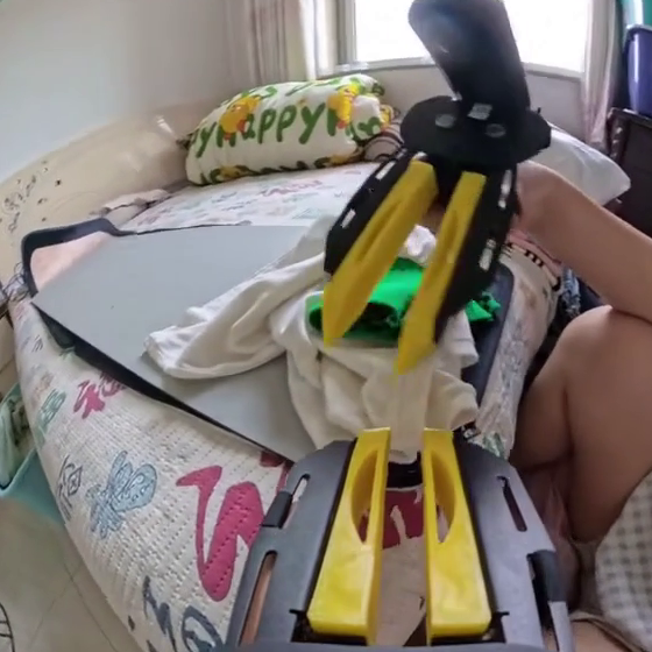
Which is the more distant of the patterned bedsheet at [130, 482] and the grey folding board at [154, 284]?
The grey folding board is further.
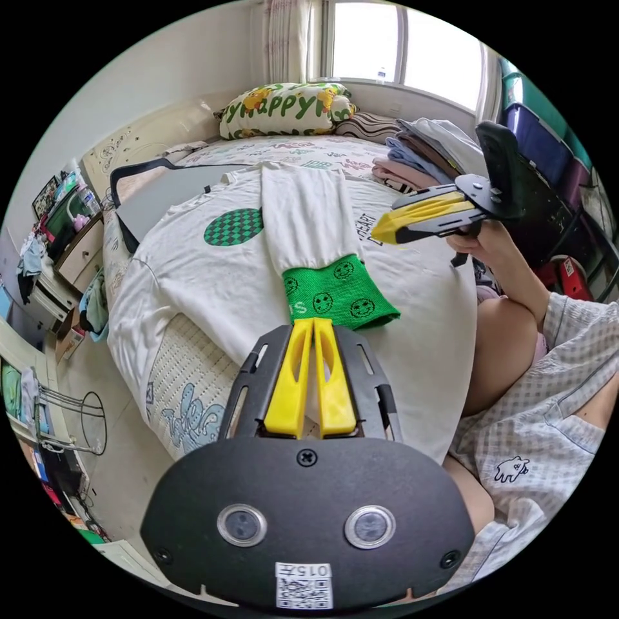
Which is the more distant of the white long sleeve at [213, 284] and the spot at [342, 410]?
The white long sleeve at [213, 284] is further.
